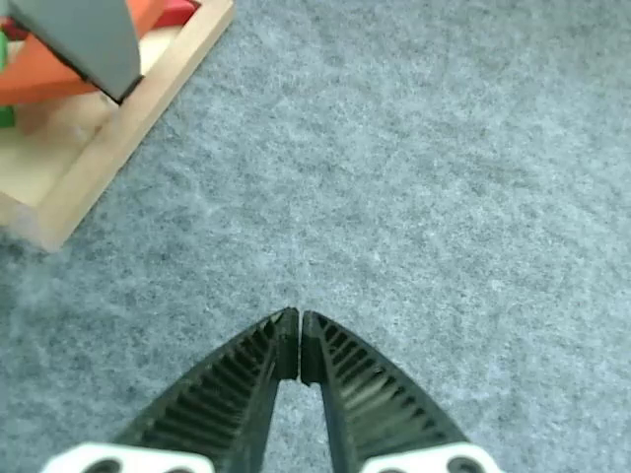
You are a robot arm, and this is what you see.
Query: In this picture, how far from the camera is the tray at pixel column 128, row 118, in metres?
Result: That's 0.160m.
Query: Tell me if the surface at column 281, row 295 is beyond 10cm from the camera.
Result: Yes.
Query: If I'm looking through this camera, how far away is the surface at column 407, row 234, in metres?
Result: Its depth is about 0.171m.
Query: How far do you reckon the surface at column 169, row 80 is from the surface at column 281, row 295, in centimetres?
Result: I'd say 8.9cm.
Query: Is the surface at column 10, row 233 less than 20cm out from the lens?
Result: Yes.
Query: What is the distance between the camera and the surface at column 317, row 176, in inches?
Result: 6.8in, roughly.
